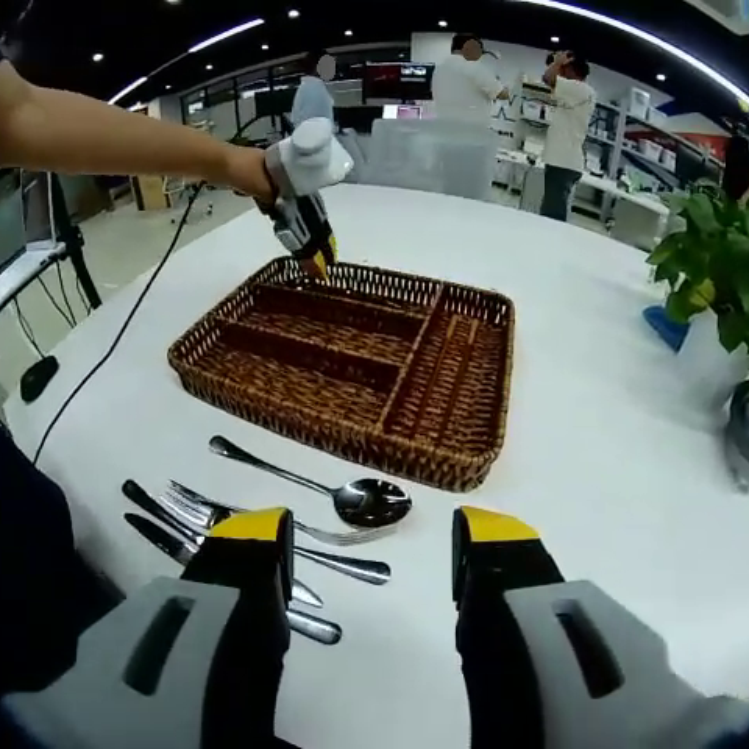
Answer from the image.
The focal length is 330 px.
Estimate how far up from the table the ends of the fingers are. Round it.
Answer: I'd estimate 13 cm.
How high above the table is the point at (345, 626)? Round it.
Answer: Its height is 0 cm.
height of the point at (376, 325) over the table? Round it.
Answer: Its height is 2 cm.
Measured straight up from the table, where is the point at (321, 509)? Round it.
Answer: It's 0 cm up.
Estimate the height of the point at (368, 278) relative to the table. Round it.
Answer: Its height is 3 cm.
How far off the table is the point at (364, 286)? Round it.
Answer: Its height is 2 cm.
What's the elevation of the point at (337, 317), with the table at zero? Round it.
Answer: Its height is 2 cm.
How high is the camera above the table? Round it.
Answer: The camera is at 26 cm.
